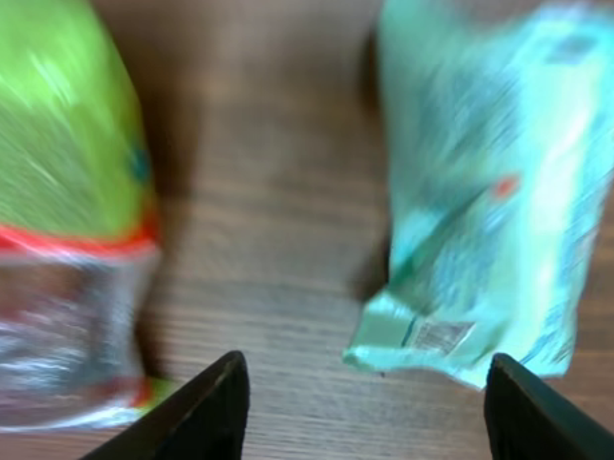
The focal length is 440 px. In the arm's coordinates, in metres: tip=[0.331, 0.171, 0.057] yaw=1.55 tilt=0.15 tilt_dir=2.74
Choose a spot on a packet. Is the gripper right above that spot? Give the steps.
Packet: pixel (510, 96)
Going straight down, the gripper lands at: (355, 261)
Error right in the image ~ 0.038 m
Error up in the image ~ 0.059 m
Image right, in the arm's axes = (cos(yaw), sin(yaw)) = (cos(1.55), sin(1.55)) = (0.021, 1.000)
Image up, in the arm's axes = (-sin(yaw), cos(yaw)) = (-1.000, 0.021)
Move = error right * image right + error up * image up = 0.038 * (0.021, 1.000) + 0.059 * (-1.000, 0.021) = (-0.058, 0.039) m
Goal = tip + move = (0.331, 0.171) + (-0.058, 0.039) = (0.273, 0.210) m
Length of the move = sqrt((-0.058)**2 + 0.039**2) = 0.070 m
Lined up (within 0.02 m)? 0.070 >= 0.02, so no
